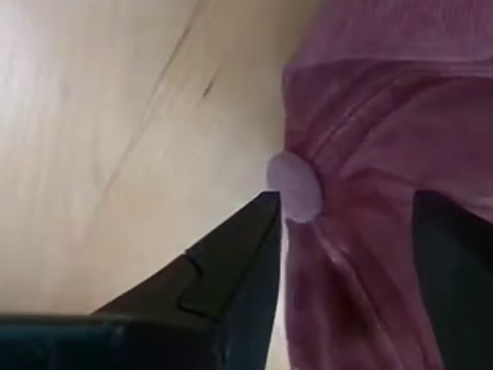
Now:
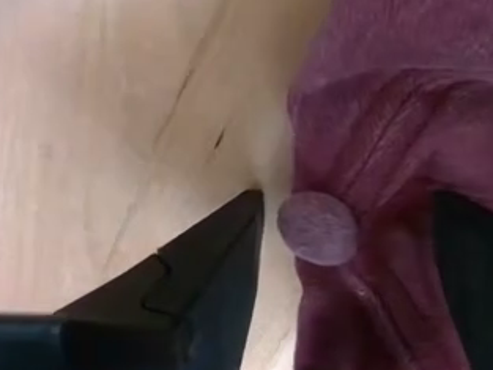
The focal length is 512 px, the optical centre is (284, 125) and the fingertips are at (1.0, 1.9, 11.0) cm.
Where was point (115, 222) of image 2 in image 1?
[118, 152]
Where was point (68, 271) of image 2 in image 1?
[76, 191]
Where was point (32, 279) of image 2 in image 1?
[46, 194]
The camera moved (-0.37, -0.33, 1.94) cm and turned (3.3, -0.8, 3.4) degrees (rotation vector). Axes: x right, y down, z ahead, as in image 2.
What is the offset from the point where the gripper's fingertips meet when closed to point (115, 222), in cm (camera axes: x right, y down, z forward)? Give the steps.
Match in image 1: (118, 152)
Lens distortion: small
Without the rotation = (118, 152) rotated by (-3.3, 0.8, -3.4) degrees = (128, 191)
Disparity in y = 191 − 222 = -31 px
Pixels from centre = 191 − 125 = 66 px
Depth = (focal length × move down − pixels from centre × move ahead) ÷ disparity = (512 × (-0.33) − 66 × 1.94) ÷ (-31) = (-168.96 − 128.04) ÷ (-31) = -297 ÷ (-31) = 9.6 cm
Right of the camera = (x − centre x) × depth ÷ focal length = (115 − 284) × 9.6 ÷ 512 = -3.2 cm
Down from the camera = (y − centre y) × depth ÷ focal length = (222 − 125) × 9.6 ÷ 512 = 1.8 cm
From the fingertips = (right, down, depth) − fingertips = (-3.2, 1.8, 9.6) − (1.0, 1.9, 11.0) = (-4.2, -0.1, -1.4) cm
Is that point where the fingertips would close? maybe
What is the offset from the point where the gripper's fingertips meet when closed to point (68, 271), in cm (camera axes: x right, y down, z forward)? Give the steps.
Match in image 1: (76, 191)
Lens distortion: small
Without the rotation = (76, 191) rotated by (-3.3, 0.8, -3.4) degrees = (87, 233)
Disparity in y = 233 − 271 = -38 px
Pixels from centre = 233 − 125 = 108 px
Depth = (focal length × move down − pixels from centre × move ahead) ÷ disparity = (512 × (-0.33) − 108 × 1.94) ÷ (-38) = (-168.96 − 209.52) ÷ (-38) = -378.48 ÷ (-38) = 10.0 cm
Right of the camera = (x − centre x) × depth ÷ focal length = (68 − 284) × 10.0 ÷ 512 = -4.2 cm
Down from the camera = (y − centre y) × depth ÷ focal length = (271 − 125) × 10.0 ÷ 512 = 2.9 cm
From the fingertips = (right, down, depth) − fingertips = (-4.2, 2.9, 10.0) − (1.0, 1.9, 11.0) = (-5.2, 1.0, -1.0) cm
Is that point where the fingertips would close? no
